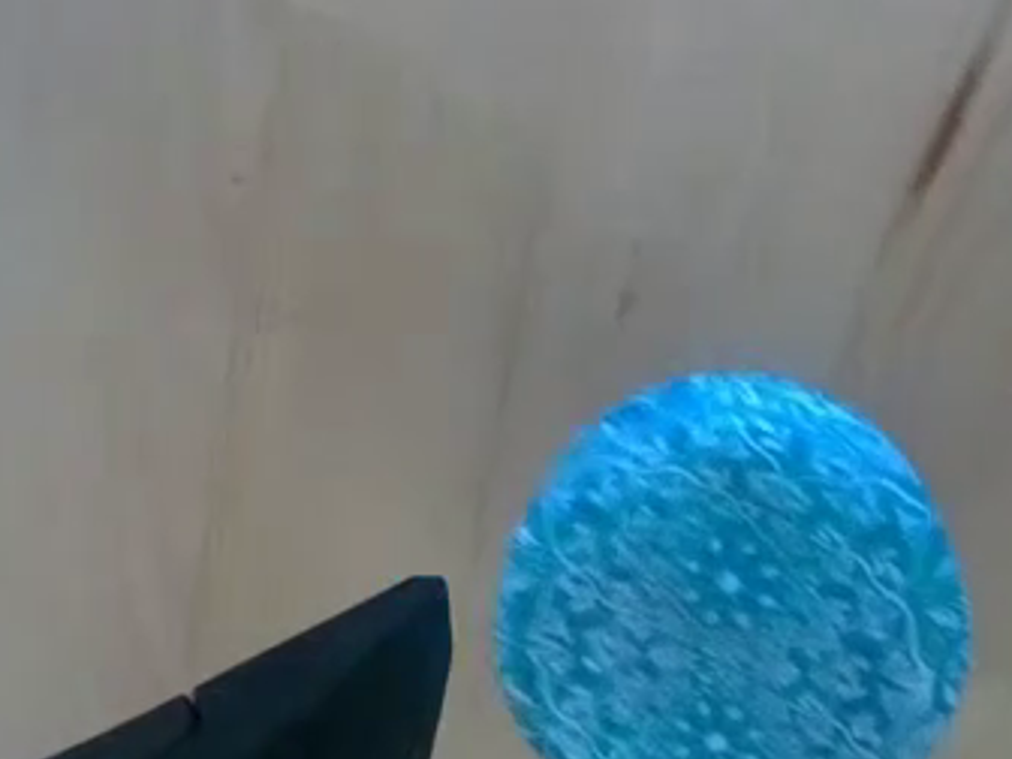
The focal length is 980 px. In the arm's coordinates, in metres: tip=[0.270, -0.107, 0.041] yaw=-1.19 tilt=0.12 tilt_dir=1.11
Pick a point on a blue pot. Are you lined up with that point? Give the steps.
Blue pot: pixel (733, 609)
Spot straight below the gripper: (740, 610)
Error right in the picture ≈ -0.001 m
Error up in the picture ≈ 0.000 m
Picture right, in the arm's axes = (cos(yaw), sin(yaw)) = (cos(-1.19), sin(-1.19)) = (0.372, -0.928)
Picture up, in the arm's axes = (-sin(yaw), cos(yaw)) = (0.928, 0.372)
Move = error right × picture right + error up × picture up = -0.001 × (0.372, -0.928) + 0.000 × (0.928, 0.372) = (0.000, 0.001) m
Goal = tip + move = (0.270, -0.107) + (0.000, 0.001) = (0.270, -0.106) m
Distance to move = √(0.000² + 0.001²) = 0.001 m
Lined up (within 0.02 m)? 0.001 < 0.02, so yes
